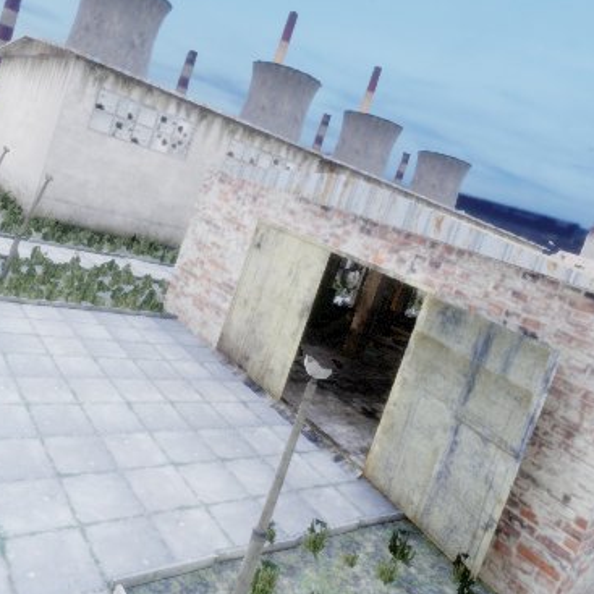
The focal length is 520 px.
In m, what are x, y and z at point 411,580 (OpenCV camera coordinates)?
(1.65, 4.16, 8.84)

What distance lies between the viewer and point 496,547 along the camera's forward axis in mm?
9496

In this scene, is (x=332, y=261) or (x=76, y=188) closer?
(x=332, y=261)

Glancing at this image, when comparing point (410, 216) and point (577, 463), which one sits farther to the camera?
point (410, 216)

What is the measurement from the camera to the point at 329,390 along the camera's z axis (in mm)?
15279

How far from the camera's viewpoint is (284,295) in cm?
1340

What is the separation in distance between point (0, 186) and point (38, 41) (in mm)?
8531

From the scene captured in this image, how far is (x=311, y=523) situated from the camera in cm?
857

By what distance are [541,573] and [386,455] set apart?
2887 mm

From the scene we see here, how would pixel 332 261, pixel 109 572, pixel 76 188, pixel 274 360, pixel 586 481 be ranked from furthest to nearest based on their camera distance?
pixel 76 188, pixel 332 261, pixel 274 360, pixel 586 481, pixel 109 572

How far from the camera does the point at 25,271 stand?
15712 millimetres

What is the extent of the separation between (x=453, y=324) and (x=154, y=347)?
25.1 ft

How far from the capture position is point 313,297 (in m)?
12.7

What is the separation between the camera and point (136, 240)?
25.7 meters

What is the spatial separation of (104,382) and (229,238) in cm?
600

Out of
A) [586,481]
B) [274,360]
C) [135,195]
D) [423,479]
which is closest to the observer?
[586,481]

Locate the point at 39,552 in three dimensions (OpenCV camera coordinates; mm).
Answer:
(-3079, 2978, 6346)

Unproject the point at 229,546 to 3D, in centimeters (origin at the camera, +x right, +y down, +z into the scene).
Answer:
(-101, 342, 783)

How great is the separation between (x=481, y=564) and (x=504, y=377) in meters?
2.83

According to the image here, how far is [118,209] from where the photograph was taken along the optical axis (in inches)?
986

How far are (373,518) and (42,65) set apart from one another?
85.7ft

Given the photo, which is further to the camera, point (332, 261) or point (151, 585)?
point (332, 261)

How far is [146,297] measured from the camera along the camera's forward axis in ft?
54.8
